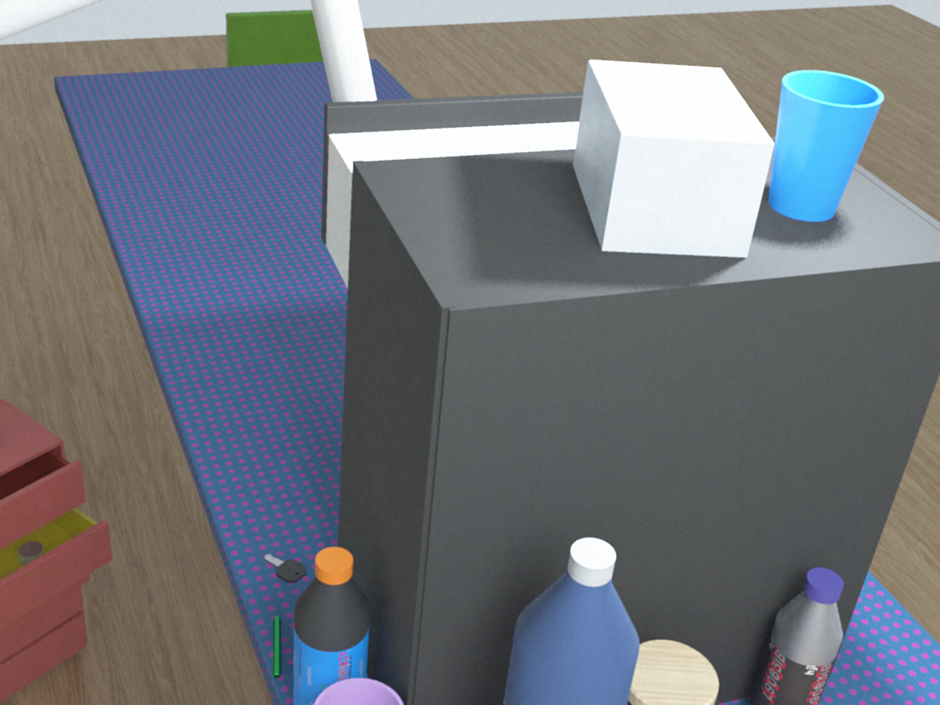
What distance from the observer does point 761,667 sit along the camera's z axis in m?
1.06

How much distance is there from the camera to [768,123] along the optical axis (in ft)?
16.12

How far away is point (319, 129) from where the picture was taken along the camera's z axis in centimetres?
214.7

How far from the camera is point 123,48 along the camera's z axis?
16.314ft

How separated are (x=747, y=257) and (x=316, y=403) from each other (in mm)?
709

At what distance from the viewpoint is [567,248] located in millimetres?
852

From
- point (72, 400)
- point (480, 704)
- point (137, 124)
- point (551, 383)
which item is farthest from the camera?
point (72, 400)

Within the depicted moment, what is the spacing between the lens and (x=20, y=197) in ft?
12.41

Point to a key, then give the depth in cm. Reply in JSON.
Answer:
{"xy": [287, 569], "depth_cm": 120.1}

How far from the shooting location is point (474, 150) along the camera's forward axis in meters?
1.12

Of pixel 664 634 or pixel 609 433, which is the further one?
pixel 664 634

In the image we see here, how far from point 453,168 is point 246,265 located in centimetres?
82.4

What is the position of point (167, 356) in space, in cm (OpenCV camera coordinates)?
(-37.9, 0.4, 150.4)

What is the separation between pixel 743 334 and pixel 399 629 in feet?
1.18

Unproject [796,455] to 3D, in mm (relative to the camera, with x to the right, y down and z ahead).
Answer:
(259, 82, 953)

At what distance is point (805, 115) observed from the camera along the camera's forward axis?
0.88m

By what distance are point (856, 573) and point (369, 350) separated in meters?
0.48

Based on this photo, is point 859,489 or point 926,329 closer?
point 926,329
